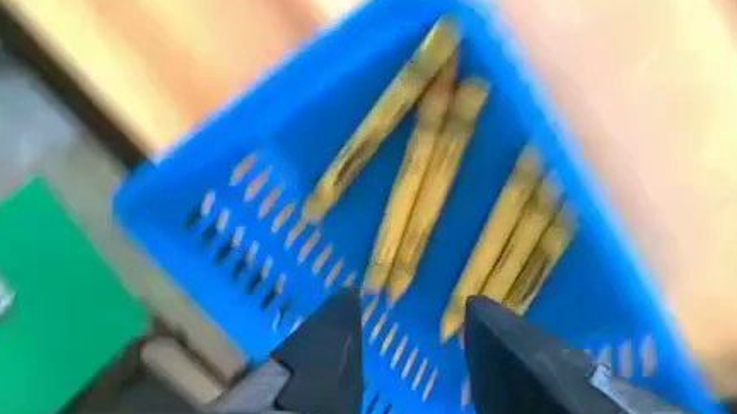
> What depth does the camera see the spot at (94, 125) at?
About 220mm
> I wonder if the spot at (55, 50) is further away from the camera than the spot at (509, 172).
Yes
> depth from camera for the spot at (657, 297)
About 182mm
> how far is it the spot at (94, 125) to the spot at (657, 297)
About 218mm
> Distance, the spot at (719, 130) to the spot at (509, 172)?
About 57mm
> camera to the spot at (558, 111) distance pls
About 158mm
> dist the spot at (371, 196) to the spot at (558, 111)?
About 68mm
